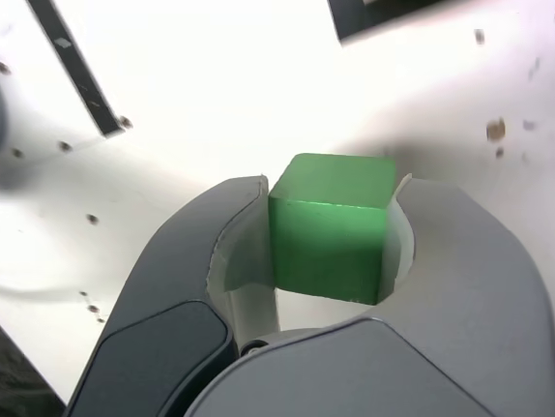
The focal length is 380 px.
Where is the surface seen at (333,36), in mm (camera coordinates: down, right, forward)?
(-102, 33, 226)

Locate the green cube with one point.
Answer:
[331, 224]

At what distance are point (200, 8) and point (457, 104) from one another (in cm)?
16.8

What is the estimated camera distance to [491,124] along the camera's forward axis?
0.755 feet

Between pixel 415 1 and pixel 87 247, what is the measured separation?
0.328m

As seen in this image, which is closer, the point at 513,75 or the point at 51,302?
the point at 513,75

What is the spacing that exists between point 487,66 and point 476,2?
0.035 m

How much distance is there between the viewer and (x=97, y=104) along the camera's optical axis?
0.915 feet

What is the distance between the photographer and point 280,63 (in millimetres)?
239

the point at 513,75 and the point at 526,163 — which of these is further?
the point at 526,163

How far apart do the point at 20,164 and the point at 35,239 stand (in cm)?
8.0

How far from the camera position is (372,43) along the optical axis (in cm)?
22.3

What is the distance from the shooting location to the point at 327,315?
1.079ft

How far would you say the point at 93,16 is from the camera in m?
0.249

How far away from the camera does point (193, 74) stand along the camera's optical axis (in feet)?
0.831

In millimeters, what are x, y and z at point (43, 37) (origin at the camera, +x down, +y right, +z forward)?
(-121, -165, 263)

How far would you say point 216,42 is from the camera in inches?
9.47

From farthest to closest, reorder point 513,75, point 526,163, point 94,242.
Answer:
point 94,242, point 526,163, point 513,75
